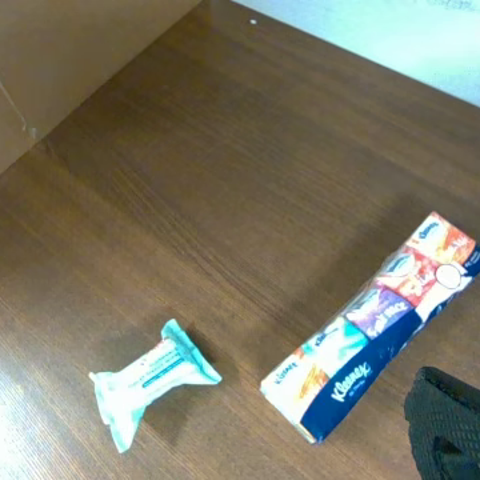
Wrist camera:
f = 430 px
If I drag the long tissue pack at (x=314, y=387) straight toward the teal wipes packet at (x=172, y=366), which way does it move in the image, left or right?
left
The arm must reach the long tissue pack, starting from the teal wipes packet at (x=172, y=366); which direction across the image is that, right or left?
right
